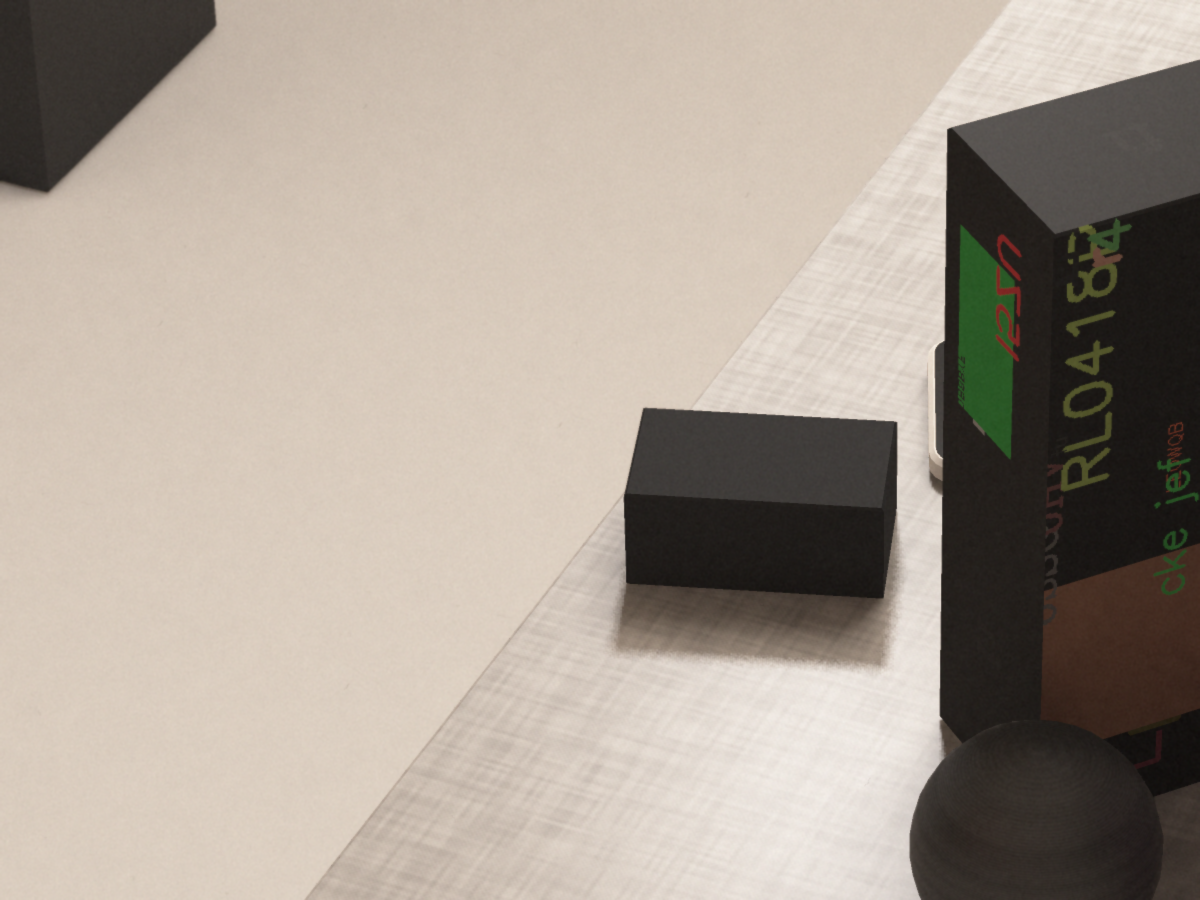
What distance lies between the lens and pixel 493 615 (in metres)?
2.734

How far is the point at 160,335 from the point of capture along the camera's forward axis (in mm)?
2954

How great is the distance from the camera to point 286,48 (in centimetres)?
320.4

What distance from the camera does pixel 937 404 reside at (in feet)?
5.187

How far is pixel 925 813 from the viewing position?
53.63 inches

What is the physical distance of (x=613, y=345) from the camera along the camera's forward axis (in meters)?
2.934

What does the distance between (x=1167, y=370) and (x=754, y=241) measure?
5.462 feet

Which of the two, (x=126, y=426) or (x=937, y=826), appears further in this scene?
(x=126, y=426)

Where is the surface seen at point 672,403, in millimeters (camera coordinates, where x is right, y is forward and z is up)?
(40, 2886, 26)

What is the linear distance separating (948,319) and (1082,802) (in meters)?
0.137

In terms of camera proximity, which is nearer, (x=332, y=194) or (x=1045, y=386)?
(x=1045, y=386)

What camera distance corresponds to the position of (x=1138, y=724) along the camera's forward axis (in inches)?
55.96

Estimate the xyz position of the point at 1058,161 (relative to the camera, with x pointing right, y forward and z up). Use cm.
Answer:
(11.8, 134.1, 7.4)

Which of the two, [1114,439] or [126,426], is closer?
[1114,439]

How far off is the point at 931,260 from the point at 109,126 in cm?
152.2

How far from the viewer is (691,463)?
59.77 inches

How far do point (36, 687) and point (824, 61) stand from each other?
73.6cm

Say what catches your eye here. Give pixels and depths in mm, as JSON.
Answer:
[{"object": "box", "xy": [761, 502], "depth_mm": 1502}]
